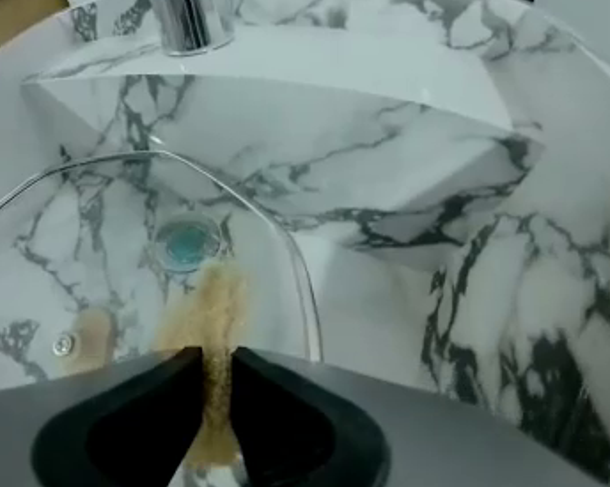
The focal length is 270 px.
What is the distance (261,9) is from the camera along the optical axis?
0.143 m

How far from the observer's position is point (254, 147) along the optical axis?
0.500 feet

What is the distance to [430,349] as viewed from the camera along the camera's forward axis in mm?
174

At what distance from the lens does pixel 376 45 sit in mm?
137

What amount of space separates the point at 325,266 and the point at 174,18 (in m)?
0.195

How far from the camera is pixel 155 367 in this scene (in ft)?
0.261

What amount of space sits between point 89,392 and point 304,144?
0.468 feet

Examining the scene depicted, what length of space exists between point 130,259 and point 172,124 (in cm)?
12.1

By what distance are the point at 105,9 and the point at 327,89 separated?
0.226 meters

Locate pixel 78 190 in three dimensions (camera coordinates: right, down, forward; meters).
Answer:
(-0.250, -0.058, 0.226)

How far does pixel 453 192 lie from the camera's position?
142mm

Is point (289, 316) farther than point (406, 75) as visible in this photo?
Yes

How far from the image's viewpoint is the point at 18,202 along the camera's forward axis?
0.581 ft

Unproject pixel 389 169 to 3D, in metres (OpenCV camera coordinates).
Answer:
(0.045, -0.037, 0.141)

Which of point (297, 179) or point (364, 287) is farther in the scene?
point (364, 287)

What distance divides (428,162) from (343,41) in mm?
84

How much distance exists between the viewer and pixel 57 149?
0.205 metres

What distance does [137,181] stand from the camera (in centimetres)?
23.0

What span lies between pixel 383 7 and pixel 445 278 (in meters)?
0.172

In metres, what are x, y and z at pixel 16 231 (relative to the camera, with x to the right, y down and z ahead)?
(-0.309, -0.006, 0.183)
